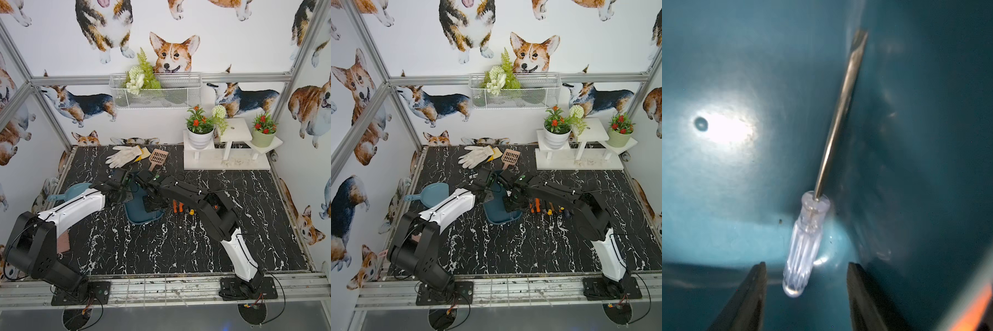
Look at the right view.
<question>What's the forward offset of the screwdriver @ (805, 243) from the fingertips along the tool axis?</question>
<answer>15 mm.</answer>
